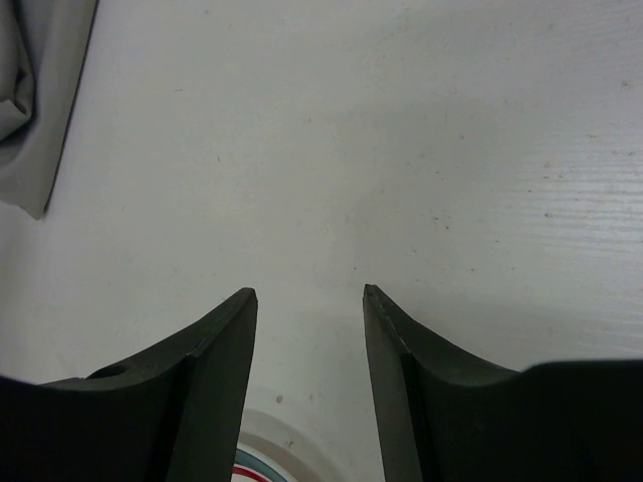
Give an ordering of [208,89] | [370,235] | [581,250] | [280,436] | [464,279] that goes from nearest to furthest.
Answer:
[581,250], [464,279], [370,235], [280,436], [208,89]

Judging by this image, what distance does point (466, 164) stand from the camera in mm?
193

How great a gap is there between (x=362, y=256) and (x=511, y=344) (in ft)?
0.281

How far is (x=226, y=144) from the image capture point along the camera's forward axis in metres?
0.279

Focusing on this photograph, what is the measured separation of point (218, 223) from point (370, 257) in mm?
120

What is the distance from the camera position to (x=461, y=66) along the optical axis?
0.196 metres

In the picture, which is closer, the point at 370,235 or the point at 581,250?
the point at 581,250

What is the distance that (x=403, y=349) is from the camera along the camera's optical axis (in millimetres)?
85

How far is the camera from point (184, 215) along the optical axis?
30.1 cm

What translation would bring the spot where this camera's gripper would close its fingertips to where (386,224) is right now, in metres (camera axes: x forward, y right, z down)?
(0.064, 0.039, -0.030)

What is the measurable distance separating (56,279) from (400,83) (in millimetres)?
391

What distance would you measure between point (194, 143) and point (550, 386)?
30.4cm

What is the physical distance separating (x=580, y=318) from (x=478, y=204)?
65mm

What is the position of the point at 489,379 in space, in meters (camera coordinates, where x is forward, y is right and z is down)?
(0.060, 0.025, 0.021)

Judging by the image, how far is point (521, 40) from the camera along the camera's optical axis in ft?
0.598

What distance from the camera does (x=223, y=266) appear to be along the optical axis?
0.276 metres

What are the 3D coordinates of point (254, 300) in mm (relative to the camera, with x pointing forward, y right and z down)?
(145, -25, 21)

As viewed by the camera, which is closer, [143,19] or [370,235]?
[370,235]

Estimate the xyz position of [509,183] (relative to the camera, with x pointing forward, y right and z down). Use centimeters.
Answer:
(18.2, 8.6, -2.8)

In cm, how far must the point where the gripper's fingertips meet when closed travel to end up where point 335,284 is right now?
8.0

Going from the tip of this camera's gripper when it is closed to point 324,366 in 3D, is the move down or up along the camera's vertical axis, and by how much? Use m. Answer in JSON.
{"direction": "down", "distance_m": 0.052}

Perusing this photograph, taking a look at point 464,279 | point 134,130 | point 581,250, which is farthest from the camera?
point 134,130

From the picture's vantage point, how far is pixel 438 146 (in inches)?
7.90

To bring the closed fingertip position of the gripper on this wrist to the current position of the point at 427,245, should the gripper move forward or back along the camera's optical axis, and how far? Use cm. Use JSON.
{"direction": "forward", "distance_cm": 5.2}

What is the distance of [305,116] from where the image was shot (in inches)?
9.55

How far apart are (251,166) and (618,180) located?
0.655 feet

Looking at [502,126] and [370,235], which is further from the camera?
[370,235]
